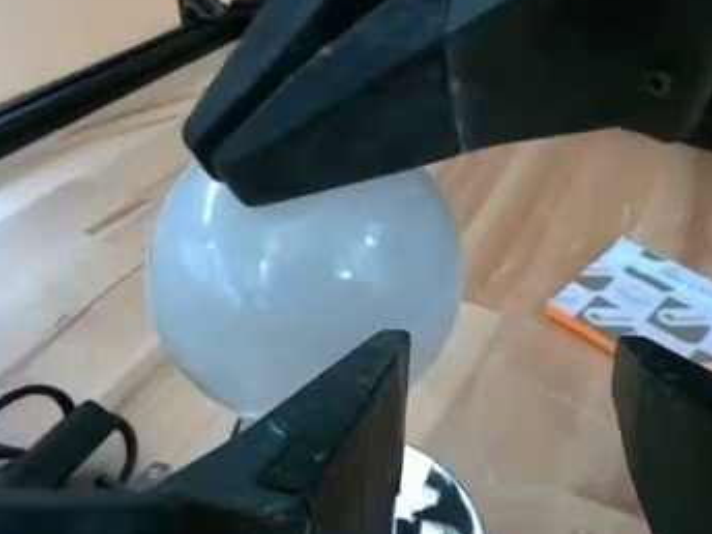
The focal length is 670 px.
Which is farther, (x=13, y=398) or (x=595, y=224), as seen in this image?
(x=595, y=224)

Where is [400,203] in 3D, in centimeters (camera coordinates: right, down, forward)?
(0.8, -1.2, 12.4)

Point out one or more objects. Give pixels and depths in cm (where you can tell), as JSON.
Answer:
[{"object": "shiny silver fixture", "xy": [437, 501], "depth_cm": 23.0}, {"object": "black cord", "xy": [56, 450]}, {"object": "frosted-white lightbulb", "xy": [311, 290], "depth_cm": 11.9}]

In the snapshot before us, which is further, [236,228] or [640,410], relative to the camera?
[236,228]

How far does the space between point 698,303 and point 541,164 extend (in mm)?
146

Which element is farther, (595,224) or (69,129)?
(69,129)

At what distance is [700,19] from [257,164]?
0.233 feet

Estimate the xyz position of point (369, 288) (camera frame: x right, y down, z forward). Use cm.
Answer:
(0.3, 0.4, 12.1)

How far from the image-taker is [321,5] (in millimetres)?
114

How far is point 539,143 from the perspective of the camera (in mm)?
434

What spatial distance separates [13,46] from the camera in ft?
1.867

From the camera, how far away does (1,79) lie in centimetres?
51.7

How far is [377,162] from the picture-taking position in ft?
0.370

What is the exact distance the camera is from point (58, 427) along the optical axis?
0.225m

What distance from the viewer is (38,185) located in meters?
0.394

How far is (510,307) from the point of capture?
311mm

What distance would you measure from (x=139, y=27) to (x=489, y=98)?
0.571 meters

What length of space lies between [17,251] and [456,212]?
0.738 feet
